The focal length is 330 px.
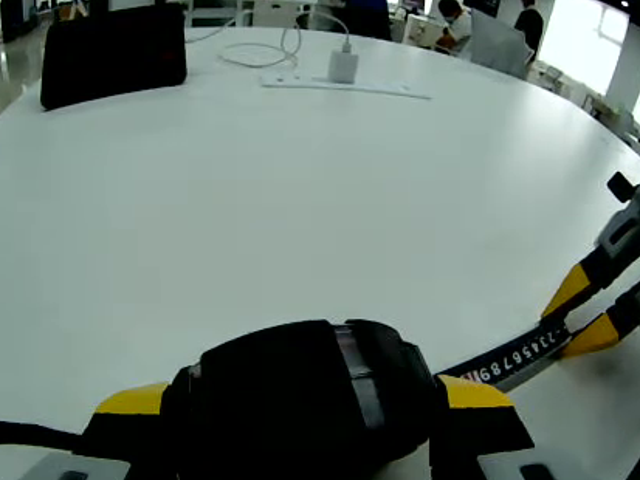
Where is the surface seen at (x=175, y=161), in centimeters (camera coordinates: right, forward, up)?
(-12.9, 27.0, 6.9)

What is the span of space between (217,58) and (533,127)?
0.662 metres

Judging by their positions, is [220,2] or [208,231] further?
[220,2]

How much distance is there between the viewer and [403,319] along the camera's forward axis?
0.190m

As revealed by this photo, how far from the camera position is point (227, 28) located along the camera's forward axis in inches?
31.09

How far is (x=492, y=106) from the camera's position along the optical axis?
23.78 inches

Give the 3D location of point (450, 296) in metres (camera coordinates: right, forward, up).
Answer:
(0.087, 0.208, -0.039)

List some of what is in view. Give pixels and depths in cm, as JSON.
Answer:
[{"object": "white desk", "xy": [228, 188], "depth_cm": 25.3}, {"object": "black tape measure case", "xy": [307, 452], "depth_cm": 6.2}]

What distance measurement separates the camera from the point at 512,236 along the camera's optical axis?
0.881 ft

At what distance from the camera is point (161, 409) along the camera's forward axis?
80mm

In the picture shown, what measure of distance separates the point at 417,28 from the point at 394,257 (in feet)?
14.881

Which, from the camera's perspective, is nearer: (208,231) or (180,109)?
(208,231)

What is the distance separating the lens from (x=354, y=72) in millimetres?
482

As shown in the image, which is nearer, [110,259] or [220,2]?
[110,259]

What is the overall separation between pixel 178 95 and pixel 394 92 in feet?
1.121

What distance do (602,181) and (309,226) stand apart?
601 millimetres

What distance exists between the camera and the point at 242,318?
0.175 m

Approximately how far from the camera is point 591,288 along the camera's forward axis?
0.173 meters
